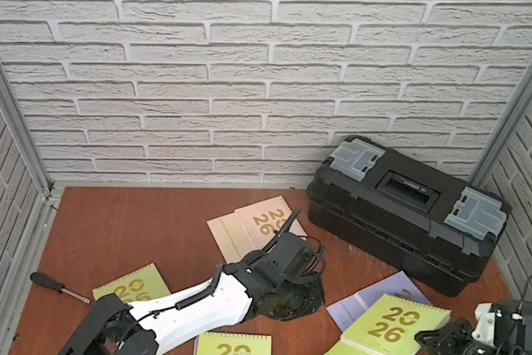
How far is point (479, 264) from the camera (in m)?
0.922
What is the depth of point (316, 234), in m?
1.130
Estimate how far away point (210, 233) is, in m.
1.130
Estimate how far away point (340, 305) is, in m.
1.004
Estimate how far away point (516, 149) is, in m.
1.099
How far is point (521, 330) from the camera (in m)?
0.553
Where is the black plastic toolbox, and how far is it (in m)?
(435, 228), 0.928 m
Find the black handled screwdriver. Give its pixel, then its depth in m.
(41, 278), 1.030 m
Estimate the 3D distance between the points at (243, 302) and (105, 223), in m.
0.649
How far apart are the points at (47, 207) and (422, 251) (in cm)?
95.5
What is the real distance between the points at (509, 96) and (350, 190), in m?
0.459
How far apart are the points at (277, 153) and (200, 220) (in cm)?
27.3
